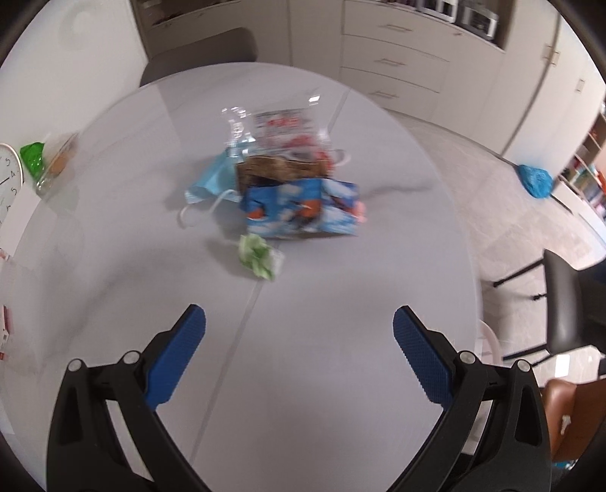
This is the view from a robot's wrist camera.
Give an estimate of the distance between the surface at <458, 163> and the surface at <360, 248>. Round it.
170 cm

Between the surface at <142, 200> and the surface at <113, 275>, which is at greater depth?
the surface at <142, 200>

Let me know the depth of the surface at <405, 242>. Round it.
23 cm

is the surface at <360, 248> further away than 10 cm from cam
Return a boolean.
true

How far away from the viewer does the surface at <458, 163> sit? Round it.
136 cm

